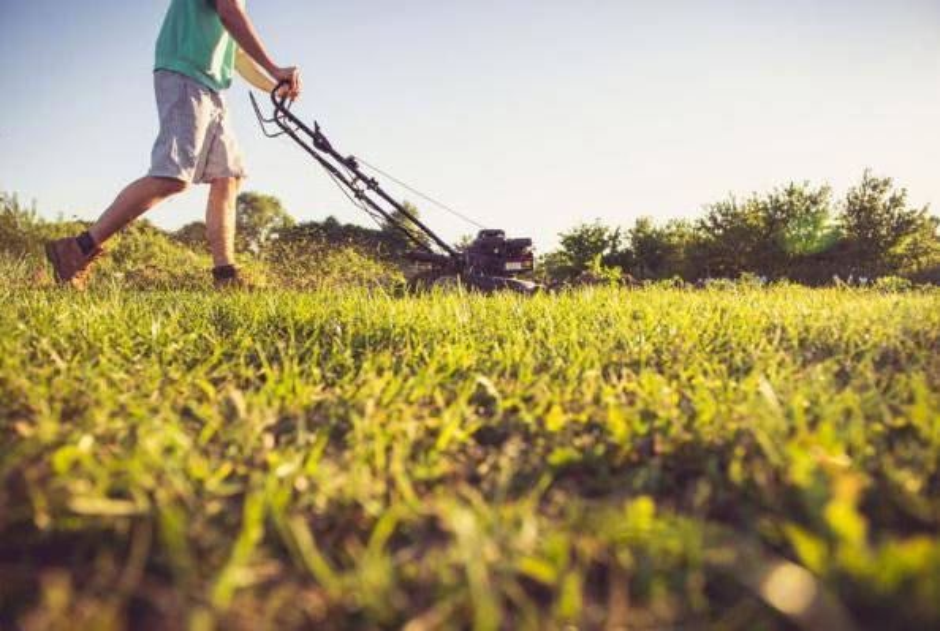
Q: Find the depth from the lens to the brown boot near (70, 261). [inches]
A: 93.0in
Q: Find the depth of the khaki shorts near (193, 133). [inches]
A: 95.2in
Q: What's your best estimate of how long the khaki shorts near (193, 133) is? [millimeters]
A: 467mm
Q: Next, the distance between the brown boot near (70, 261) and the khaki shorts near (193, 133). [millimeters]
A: 672mm
